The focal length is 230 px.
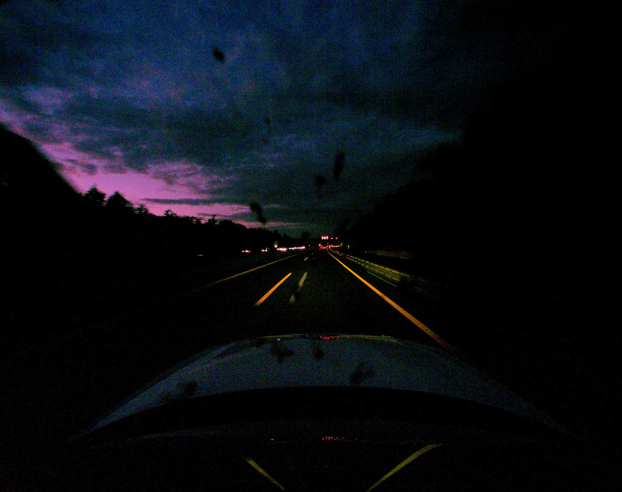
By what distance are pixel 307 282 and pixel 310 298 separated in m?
2.80

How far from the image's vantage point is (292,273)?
13.2 metres

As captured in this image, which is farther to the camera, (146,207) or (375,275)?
(146,207)

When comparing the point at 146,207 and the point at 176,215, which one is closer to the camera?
the point at 146,207

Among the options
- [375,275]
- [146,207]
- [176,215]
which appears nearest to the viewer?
[375,275]

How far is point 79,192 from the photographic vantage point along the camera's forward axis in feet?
35.6

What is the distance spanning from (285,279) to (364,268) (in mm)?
6250

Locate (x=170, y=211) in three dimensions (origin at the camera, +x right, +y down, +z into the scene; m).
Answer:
(-43.94, -9.96, 70.48)

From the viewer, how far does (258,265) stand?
17942mm

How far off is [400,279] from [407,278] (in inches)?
22.5

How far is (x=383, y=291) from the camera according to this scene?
24.4 feet

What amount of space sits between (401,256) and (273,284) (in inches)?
471

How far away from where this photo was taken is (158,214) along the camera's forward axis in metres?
73.4

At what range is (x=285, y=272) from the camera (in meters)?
13.5

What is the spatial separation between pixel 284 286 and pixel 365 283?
10.4 ft

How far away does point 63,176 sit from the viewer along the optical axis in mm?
9921

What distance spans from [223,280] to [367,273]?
717 centimetres

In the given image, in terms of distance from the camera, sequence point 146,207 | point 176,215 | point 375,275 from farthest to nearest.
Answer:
point 176,215
point 146,207
point 375,275

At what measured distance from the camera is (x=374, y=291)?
295 inches

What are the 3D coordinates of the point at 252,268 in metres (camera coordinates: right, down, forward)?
(-4.38, 1.63, 16.25)

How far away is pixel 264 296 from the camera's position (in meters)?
7.02

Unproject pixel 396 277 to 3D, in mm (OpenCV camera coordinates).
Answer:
(3193, 1260, 9152)

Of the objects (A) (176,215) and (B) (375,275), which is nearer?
(B) (375,275)
